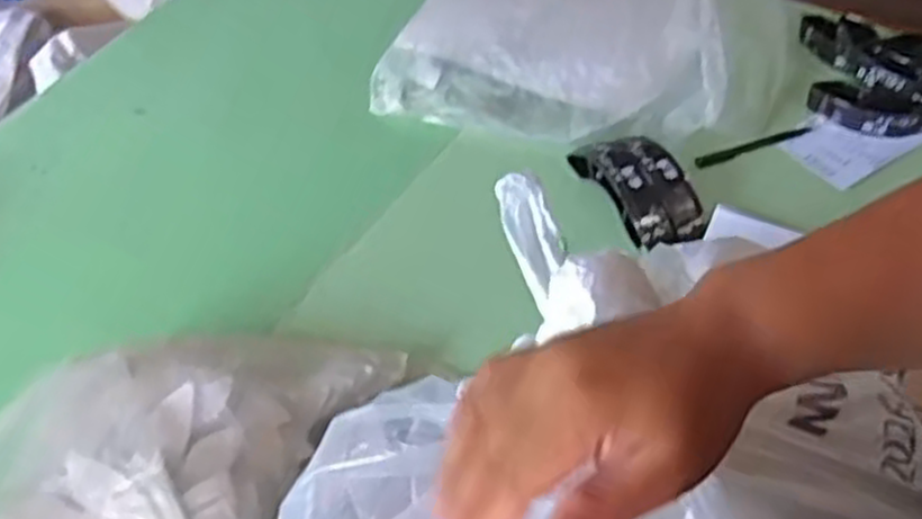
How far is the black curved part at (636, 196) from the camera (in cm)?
94.7
